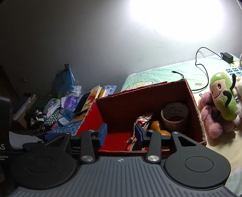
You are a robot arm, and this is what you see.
> does the spot at (67,72) exceed 0.4 meters in distance from the camera
yes
> I need the actual distance from the spot at (67,72) to the spot at (31,78), not the on-screen one. Tell me briefly.
Somewhere around 0.809 meters.
> Which object, the spot at (41,53) or the spot at (89,176), has more distance to the camera? Tell me briefly.
The spot at (41,53) is the more distant one.
> Estimate the camera's range to the spot at (52,85). Tell me briefly.
1.068 meters.
> Using depth, how far is the spot at (89,176) from the spot at (41,53)? Tell me briefly.
Close to 1.201 meters.
